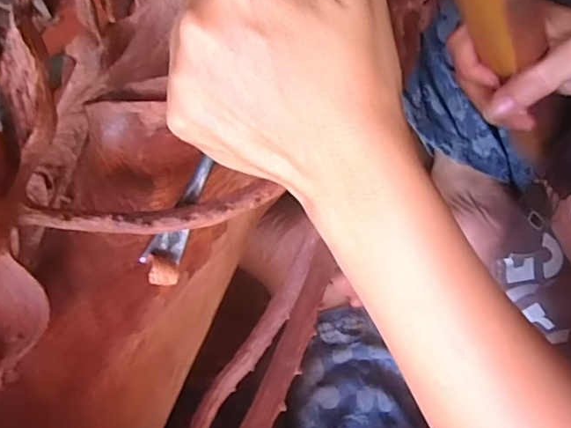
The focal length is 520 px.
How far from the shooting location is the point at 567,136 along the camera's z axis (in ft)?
1.154

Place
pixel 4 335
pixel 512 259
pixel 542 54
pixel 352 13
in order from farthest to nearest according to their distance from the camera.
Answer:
pixel 512 259, pixel 542 54, pixel 4 335, pixel 352 13

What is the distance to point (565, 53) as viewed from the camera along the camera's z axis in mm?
285

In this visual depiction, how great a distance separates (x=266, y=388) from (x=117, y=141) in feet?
0.409

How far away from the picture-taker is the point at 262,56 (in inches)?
6.85

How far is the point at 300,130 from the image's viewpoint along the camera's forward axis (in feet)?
0.604

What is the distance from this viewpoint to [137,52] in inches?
10.23

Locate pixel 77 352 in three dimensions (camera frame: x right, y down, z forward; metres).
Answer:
(-0.081, 0.054, 0.207)

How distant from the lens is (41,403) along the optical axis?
19.6 centimetres

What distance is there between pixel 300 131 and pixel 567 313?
231 mm

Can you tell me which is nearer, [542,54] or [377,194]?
[377,194]

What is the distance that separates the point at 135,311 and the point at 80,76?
0.403ft

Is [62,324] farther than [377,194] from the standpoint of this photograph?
Yes

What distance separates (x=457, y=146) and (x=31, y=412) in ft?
1.368

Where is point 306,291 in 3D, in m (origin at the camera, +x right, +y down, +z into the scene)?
(0.011, 0.037, 0.253)

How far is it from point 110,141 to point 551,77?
240mm

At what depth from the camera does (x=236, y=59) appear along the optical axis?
175 mm

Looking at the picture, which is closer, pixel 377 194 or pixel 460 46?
pixel 377 194

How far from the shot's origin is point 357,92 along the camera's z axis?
0.180 meters

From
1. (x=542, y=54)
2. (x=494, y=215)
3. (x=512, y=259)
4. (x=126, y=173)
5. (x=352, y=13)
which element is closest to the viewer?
(x=352, y=13)

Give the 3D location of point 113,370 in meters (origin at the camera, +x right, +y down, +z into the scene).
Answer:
(-0.069, 0.063, 0.215)

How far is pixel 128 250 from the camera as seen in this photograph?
0.741ft

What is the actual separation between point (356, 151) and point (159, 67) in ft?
0.420
